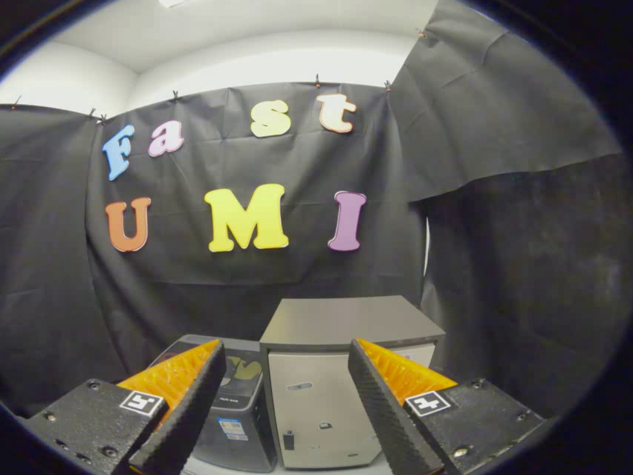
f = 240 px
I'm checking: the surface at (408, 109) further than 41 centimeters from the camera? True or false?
True.
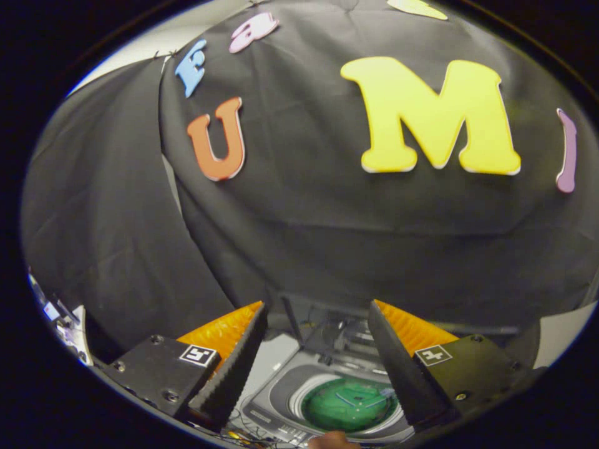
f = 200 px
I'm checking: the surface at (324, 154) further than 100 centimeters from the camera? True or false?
False.
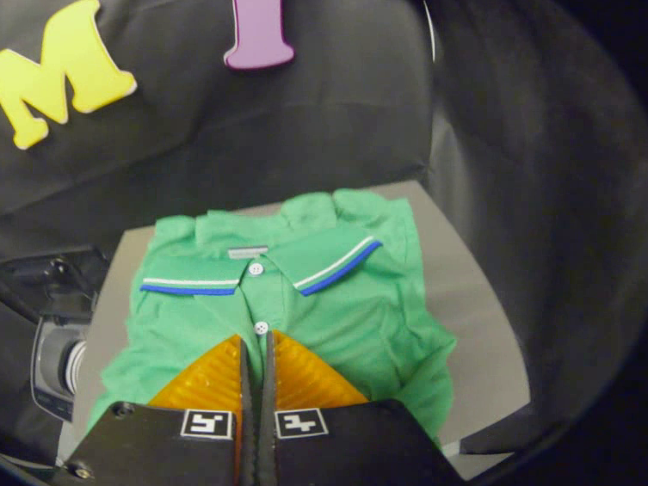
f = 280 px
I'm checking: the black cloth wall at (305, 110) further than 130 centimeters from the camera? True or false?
False.
